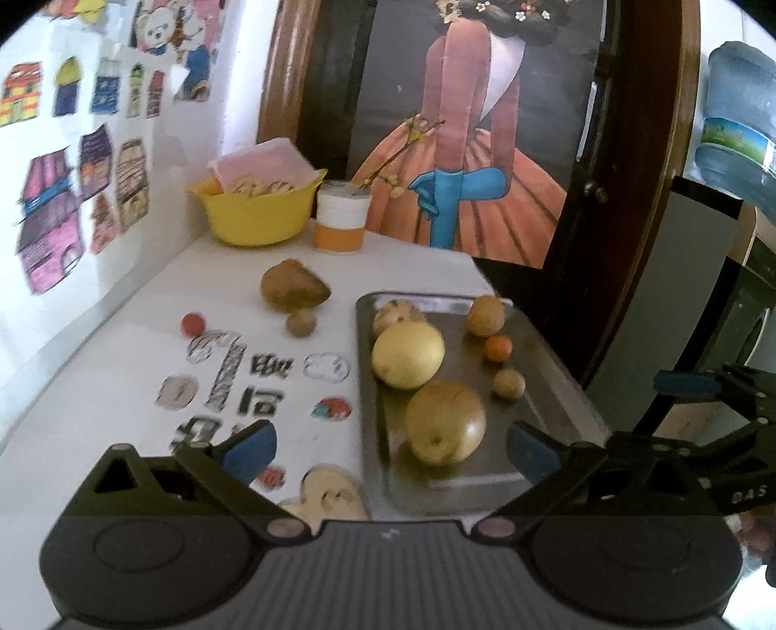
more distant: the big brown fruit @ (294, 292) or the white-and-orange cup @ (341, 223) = white-and-orange cup
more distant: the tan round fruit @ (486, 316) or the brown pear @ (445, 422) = tan round fruit
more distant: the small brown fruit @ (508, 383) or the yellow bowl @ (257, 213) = yellow bowl
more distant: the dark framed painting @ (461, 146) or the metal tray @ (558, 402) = dark framed painting
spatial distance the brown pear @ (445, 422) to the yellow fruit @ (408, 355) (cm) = 7.8
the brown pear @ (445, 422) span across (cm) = 5.4
